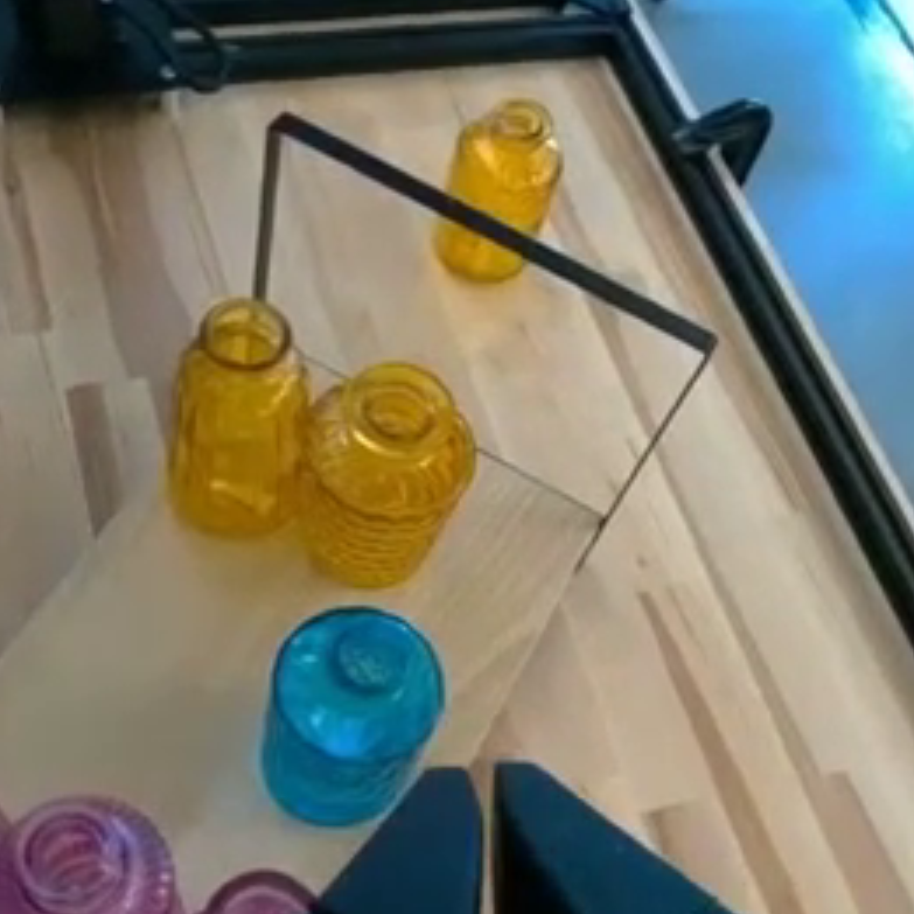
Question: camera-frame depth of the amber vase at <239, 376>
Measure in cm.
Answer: Approximately 44.5 centimetres.

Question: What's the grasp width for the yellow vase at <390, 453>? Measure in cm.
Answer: Approximately 6.9 centimetres.

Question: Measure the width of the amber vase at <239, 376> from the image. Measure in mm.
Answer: Approximately 50 millimetres.

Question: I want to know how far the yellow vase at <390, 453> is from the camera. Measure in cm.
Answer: Approximately 44.8 centimetres.

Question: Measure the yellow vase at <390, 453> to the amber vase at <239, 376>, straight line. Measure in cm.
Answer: Approximately 6.6 centimetres.

